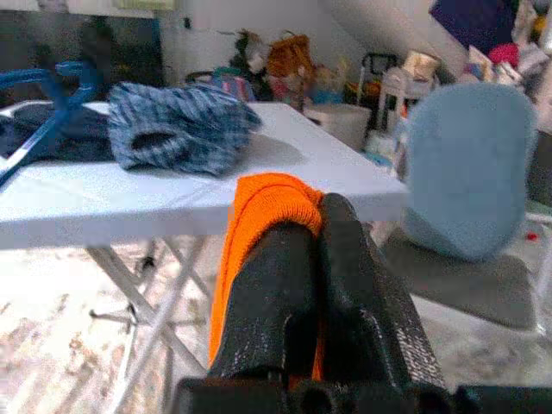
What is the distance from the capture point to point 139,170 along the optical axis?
51.2cm

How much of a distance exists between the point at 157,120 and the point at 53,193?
168 mm

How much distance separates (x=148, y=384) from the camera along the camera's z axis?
1002mm

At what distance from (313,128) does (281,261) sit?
782 mm

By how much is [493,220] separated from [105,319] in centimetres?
122.0

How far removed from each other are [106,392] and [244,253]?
1.129 m

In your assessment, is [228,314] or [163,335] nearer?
[228,314]

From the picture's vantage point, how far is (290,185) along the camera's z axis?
0.086m

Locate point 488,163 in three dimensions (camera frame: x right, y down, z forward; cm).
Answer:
(52.5, -10.1, 85.2)

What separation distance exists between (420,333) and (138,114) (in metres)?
0.525

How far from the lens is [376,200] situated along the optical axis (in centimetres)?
47.0

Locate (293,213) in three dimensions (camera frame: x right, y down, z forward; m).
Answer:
(0.004, 0.002, 0.074)

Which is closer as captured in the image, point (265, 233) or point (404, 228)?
point (265, 233)

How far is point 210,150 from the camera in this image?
20.13 inches

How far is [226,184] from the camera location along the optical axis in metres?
0.476

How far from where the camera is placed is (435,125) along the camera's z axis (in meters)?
0.910

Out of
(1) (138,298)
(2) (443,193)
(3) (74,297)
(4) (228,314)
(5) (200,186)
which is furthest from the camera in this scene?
(3) (74,297)

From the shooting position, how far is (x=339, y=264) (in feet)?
0.212

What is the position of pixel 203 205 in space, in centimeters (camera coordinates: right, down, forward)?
(-8.4, 0.1, 42.0)

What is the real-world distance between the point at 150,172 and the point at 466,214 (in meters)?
0.765

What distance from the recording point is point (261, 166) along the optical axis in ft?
1.790

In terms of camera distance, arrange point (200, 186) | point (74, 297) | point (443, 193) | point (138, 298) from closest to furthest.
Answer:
1. point (200, 186)
2. point (138, 298)
3. point (443, 193)
4. point (74, 297)
